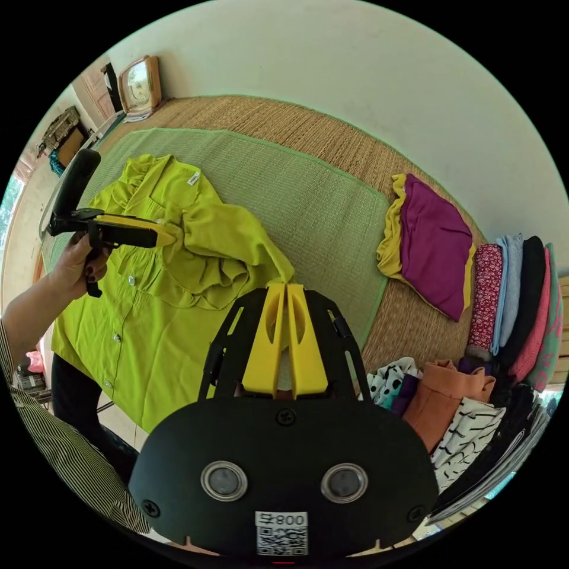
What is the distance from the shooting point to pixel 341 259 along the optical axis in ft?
0.840

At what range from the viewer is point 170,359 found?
21.6 cm

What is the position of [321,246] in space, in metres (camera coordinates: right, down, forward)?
(0.055, -0.069, 0.255)

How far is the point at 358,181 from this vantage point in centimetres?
27.7

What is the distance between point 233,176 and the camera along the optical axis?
26.2 centimetres

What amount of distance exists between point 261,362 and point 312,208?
265 millimetres

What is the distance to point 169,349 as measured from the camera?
217 millimetres

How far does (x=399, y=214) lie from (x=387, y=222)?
4.2 centimetres

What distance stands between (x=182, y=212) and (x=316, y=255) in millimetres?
242

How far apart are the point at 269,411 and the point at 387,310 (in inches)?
10.89

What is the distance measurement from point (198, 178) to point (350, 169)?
31.2cm

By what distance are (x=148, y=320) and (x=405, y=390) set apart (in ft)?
1.298

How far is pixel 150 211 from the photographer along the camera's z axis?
237mm

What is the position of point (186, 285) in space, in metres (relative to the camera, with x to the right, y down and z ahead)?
(-0.152, -0.005, 0.224)

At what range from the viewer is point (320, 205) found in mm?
267

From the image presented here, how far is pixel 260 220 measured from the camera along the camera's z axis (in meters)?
0.255

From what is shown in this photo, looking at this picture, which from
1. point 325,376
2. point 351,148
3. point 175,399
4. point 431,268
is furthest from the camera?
point 351,148

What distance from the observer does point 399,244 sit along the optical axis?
0.240 meters

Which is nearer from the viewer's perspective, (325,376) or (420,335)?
(325,376)

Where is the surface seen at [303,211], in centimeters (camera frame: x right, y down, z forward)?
(2.7, -13.2, 26.1)

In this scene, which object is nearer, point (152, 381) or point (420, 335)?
point (152, 381)

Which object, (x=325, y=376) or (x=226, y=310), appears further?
(x=226, y=310)

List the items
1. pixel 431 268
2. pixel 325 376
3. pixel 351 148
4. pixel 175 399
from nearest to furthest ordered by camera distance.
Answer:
pixel 325 376
pixel 175 399
pixel 431 268
pixel 351 148
